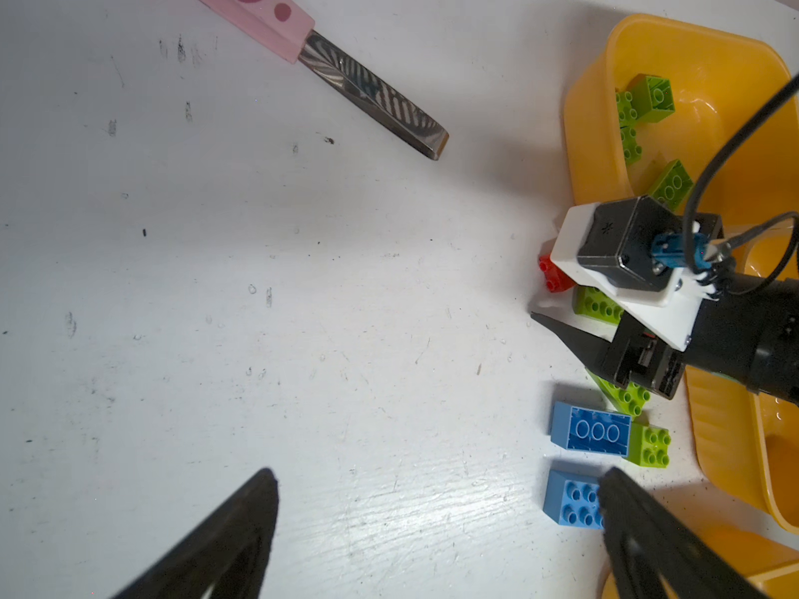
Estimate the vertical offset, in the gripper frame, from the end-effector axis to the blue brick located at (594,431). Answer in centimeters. It's 13.4cm down in the gripper's frame.
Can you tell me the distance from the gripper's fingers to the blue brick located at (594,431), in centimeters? 23.3cm in a straight line.
